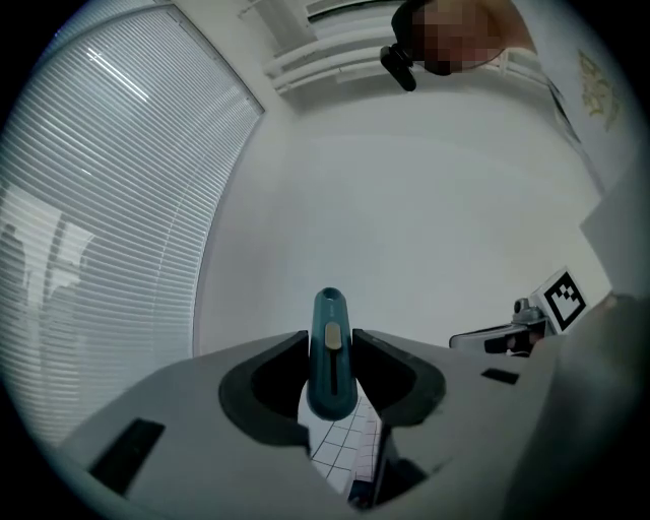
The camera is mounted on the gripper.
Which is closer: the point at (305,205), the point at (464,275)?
point at (464,275)

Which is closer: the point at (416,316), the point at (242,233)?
point at (416,316)

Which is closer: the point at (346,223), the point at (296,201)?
point at (346,223)

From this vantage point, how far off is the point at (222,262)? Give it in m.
0.608

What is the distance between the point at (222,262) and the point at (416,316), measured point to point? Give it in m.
0.828

